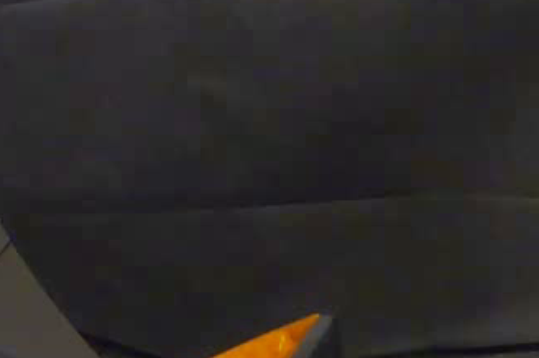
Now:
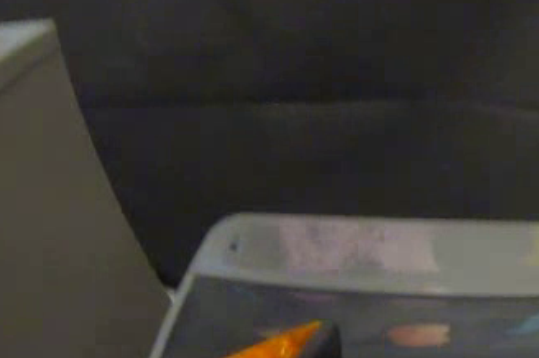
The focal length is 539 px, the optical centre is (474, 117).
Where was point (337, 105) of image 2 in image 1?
[330, 206]
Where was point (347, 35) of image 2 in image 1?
[333, 135]
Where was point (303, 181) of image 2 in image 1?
[302, 279]
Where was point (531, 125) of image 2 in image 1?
[535, 212]
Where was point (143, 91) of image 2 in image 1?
[129, 195]
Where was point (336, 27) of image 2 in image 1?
[320, 127]
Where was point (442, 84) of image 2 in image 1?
[438, 179]
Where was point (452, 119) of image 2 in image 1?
[452, 212]
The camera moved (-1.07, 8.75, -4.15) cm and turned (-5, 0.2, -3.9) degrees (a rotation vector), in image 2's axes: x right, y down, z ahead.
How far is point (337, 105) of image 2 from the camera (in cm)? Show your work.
Same point in image 1: (330, 206)
Lens distortion: too large to triangulate
Estimated depth: about 80.2 cm
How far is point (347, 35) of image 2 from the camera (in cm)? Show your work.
Same point in image 1: (333, 135)
Lens distortion: too large to triangulate
Estimated depth: about 74.3 cm
